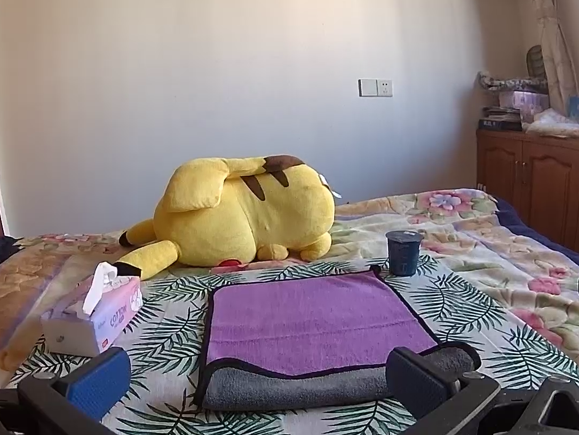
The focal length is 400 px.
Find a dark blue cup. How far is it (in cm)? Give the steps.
Pixel: (404, 243)
Edges: (404, 230), (404, 276)
Size in the image = 276 - 230 = 46 px
Real size ~ 7.9 cm
Depth = focal length * real size / size in the image = 400 * 7.9 / 46 = 68.7 cm
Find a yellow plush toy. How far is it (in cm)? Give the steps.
Pixel: (220, 210)
Edges: (219, 158), (230, 259)
Size in the image = sqrt((230 - 219)**2 + (259 - 158)**2) = 102 px
Real size ~ 21.5 cm
Depth = focal length * real size / size in the image = 400 * 21.5 / 102 = 84.3 cm
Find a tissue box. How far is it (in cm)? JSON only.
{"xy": [74, 333], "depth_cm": 45.7}
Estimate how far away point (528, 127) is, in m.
1.345
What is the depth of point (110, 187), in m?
1.783
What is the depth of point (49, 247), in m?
0.907
